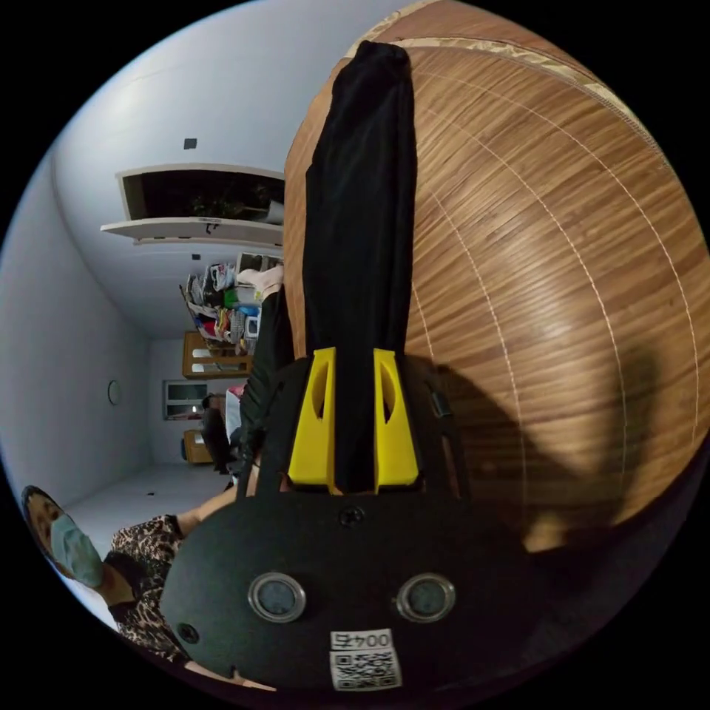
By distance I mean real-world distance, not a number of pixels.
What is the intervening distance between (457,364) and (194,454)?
4924mm

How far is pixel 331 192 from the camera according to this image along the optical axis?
310 mm

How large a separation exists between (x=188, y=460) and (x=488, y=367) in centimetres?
509.3

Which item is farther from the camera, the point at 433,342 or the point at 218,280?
the point at 218,280

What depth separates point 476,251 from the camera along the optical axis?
0.134m

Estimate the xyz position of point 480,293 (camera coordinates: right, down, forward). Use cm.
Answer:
(9.3, -5.2, 13.7)

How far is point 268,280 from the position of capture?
70.3 centimetres

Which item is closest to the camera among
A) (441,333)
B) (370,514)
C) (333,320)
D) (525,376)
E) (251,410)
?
(370,514)

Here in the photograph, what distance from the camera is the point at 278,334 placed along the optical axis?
1.907 feet

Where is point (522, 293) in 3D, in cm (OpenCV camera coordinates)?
(11.0, -4.6, 10.8)

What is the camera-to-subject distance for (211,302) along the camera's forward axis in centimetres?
234.1

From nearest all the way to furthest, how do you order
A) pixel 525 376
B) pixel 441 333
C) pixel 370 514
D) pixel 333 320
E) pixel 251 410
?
pixel 370 514, pixel 525 376, pixel 441 333, pixel 333 320, pixel 251 410

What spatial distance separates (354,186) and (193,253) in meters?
2.986

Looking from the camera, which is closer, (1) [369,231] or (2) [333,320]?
(1) [369,231]

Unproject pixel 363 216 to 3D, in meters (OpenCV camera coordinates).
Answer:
(0.007, -0.195, 0.237)

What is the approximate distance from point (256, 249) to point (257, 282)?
2.124 metres

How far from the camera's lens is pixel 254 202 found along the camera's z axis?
2.461 metres

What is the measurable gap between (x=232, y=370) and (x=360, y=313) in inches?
190.25

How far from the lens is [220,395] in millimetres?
3858

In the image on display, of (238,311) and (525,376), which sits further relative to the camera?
(238,311)

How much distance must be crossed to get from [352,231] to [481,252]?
19.6 cm

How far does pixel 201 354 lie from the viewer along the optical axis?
150.27 inches

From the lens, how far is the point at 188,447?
315.9 centimetres
